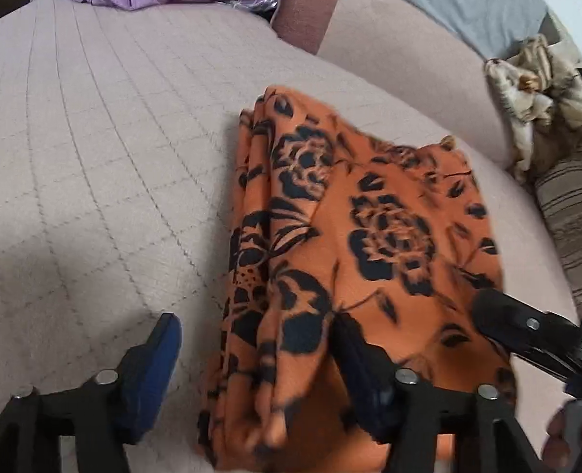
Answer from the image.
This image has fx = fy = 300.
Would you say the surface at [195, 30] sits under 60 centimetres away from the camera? Yes
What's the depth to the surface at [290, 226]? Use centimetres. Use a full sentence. The camera sees the surface at [290, 226] at a depth of 13.6 centimetres.
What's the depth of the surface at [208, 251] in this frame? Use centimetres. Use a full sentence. The distance from the camera to the surface at [208, 251] is 16.6 centimetres.
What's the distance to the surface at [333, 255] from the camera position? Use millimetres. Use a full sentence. The z-distance from the camera to the surface at [333, 255] is 133 millimetres.
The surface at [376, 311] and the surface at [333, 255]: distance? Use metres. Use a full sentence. The vector from the surface at [376, 311] to the surface at [333, 255] has a length of 0.033 metres.
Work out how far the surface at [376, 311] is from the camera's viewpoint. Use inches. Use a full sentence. The surface at [376, 311] lies at roughly 5.2 inches from the camera.
